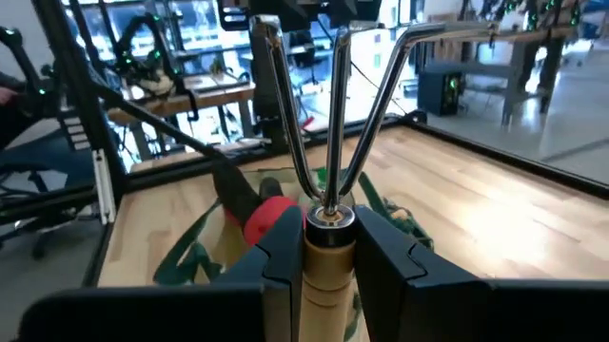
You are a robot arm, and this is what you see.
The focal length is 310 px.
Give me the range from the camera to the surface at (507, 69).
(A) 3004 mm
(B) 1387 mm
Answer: (A) 3004 mm
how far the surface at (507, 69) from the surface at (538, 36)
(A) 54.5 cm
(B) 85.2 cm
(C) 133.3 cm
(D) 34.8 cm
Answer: (D) 34.8 cm
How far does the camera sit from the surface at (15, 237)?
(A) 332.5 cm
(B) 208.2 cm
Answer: (B) 208.2 cm
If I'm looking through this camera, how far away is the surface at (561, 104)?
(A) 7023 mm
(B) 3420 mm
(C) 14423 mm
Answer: (B) 3420 mm
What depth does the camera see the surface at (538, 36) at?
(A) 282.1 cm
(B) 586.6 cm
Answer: (A) 282.1 cm
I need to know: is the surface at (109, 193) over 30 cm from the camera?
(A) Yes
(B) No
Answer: (A) Yes
